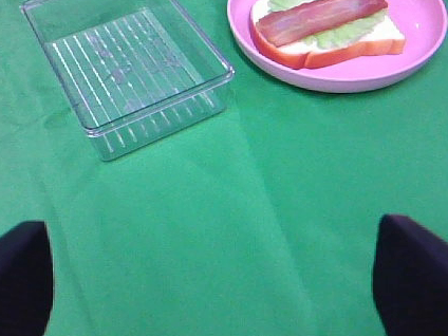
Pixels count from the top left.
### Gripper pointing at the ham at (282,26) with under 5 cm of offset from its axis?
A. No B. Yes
A.

